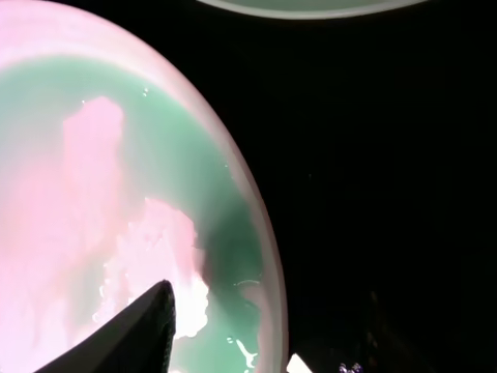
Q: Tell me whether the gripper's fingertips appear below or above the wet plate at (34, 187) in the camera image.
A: below
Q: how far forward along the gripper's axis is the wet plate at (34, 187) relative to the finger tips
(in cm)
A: 4.2
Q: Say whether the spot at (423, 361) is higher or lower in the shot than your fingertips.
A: lower
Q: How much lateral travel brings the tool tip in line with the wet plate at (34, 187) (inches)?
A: left by 3.4
